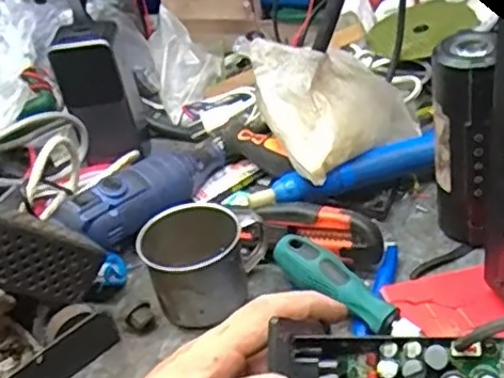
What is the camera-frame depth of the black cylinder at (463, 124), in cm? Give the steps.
Edge pixels: (466, 29), (450, 238)
Actual size across the line of sight ≈ 14.7 cm
Apparent size = √((466 − 450)² + (238 − 29)²) = 210 px
Focal length ≈ 660 px
Depth = focal length × actual size / apparent size = 660 × 14.7 / 210 = 46.2 cm
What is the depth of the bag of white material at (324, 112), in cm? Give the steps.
Edge pixels: (253, 39), (324, 181)
Actual size across the line of sight ≈ 12.8 cm
Apparent size = √((324 − 253)² + (181 − 39)²) = 159 px
Depth = focal length × actual size / apparent size = 660 × 12.8 / 159 = 53.1 cm
